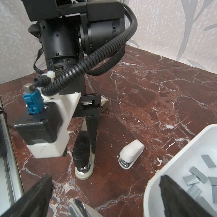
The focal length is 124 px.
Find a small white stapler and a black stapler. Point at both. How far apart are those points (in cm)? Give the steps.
Small white stapler: pixel (132, 151), depth ~ 23.9 cm
Black stapler: pixel (83, 151), depth ~ 21.8 cm
Gap across the image ~ 9.0 cm
Depth gap = 23.9 - 21.8 = 2.1 cm
Total distance = sqrt(gap across the image**2 + depth gap**2) = sqrt(9.0**2 + 2.1**2) = 9.2 cm
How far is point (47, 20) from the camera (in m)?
0.169
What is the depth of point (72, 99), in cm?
16.8
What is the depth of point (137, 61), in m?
0.603
